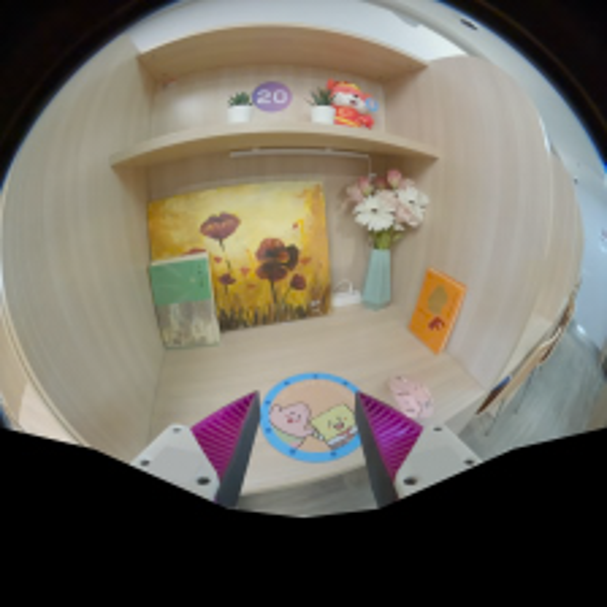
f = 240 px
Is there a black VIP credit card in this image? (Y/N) N
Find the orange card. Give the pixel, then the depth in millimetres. (437, 310), 532 millimeters
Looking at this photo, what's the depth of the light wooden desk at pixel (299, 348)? Depth: 599 millimeters.
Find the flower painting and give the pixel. (250, 261)
